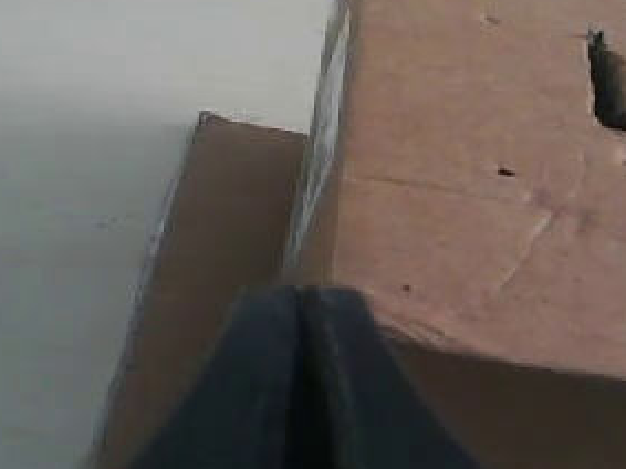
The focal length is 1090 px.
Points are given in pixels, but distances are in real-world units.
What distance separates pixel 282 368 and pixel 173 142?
12.83 inches

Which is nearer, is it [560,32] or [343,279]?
[343,279]

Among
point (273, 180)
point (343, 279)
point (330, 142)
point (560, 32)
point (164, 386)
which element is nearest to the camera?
point (343, 279)

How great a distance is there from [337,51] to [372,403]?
0.231 metres

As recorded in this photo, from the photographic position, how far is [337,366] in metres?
0.099

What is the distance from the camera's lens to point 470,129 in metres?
0.266

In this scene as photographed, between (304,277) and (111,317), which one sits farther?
(111,317)

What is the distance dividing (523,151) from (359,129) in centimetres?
4.0

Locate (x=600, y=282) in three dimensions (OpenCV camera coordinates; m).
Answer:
(0.060, 0.010, 0.232)

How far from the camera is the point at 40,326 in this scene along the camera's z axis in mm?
346

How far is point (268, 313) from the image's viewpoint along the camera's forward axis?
109mm

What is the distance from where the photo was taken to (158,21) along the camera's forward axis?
47.9cm

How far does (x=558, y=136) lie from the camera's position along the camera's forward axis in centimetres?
26.7

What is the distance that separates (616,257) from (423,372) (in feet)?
0.175

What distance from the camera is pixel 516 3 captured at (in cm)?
31.2

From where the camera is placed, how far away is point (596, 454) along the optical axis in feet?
0.743

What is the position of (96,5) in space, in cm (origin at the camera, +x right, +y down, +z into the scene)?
(-9.8, -10.3, 48.2)
